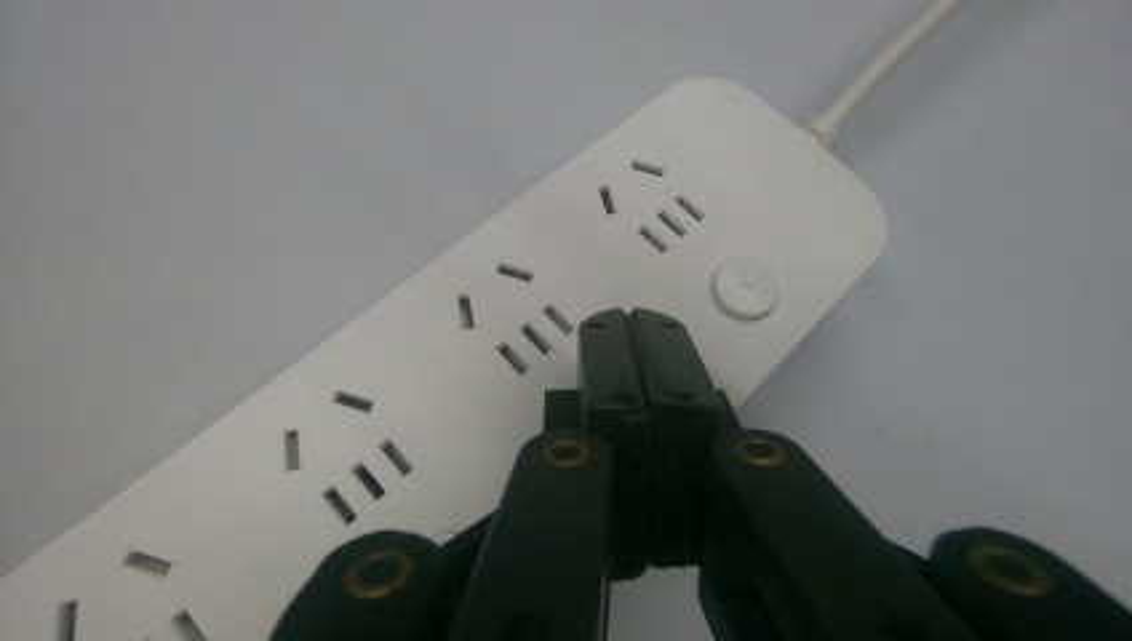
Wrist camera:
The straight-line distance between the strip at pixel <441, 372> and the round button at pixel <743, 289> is 7 cm.
